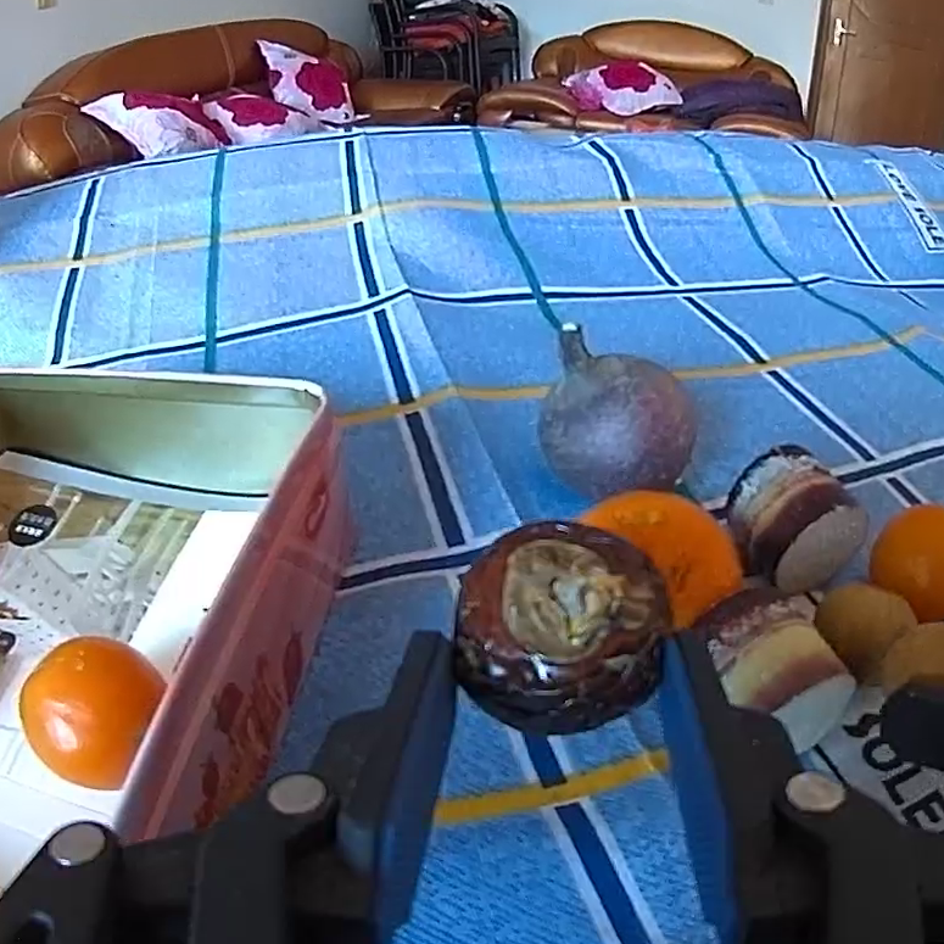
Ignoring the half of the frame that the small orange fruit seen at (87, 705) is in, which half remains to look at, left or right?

Right.

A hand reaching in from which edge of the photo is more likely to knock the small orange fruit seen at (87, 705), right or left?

Left.

